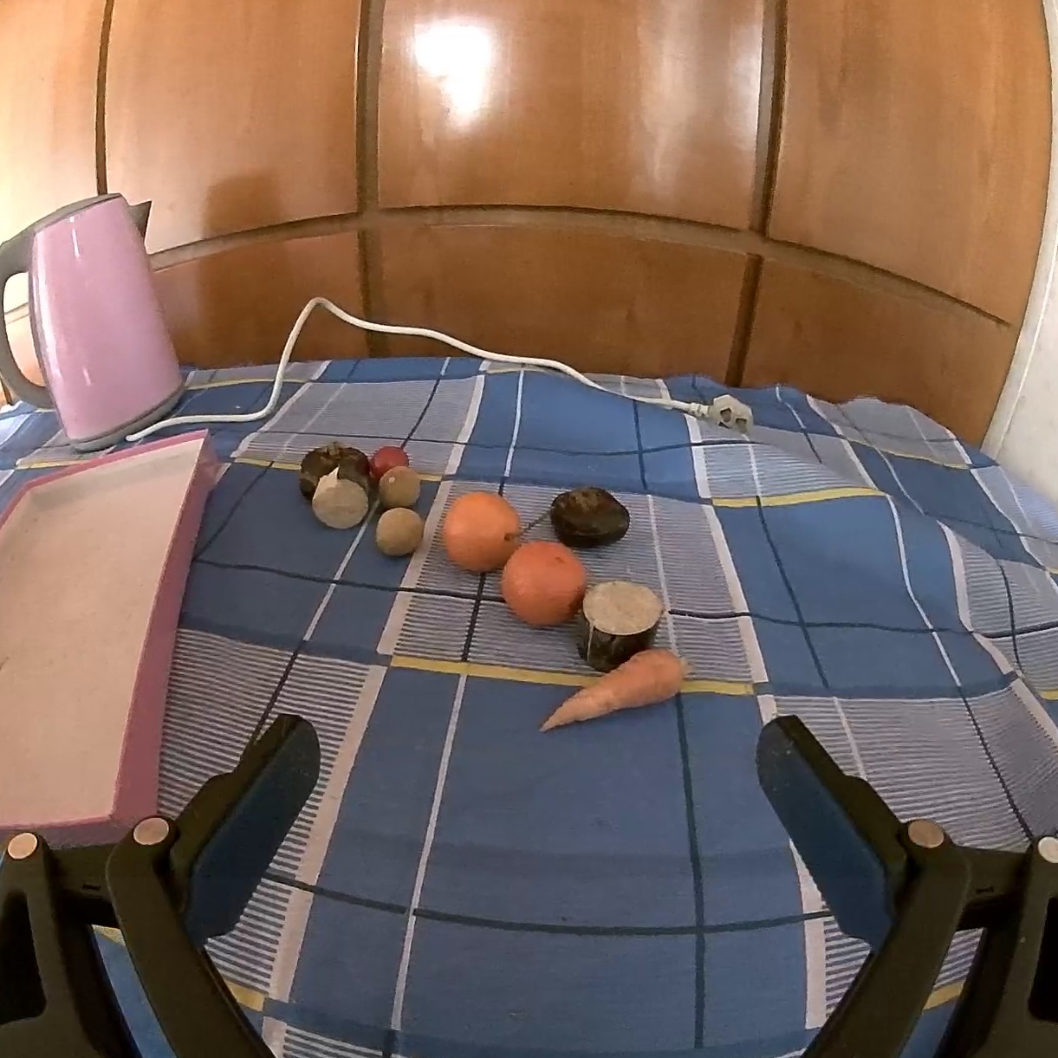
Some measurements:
- Suppose the pink electric kettle gets bumped leftward in the photo. Does that move it toward the centre?
- no
- Is it wrong to say the pink electric kettle isn't to the right of the dark fruit at [589, 516]?
- no
- If this photo were printed mirror-reversed across a two-page spread, which page would the pink-rimmed shallow tray at [98, 621] be on, right or left?
- right
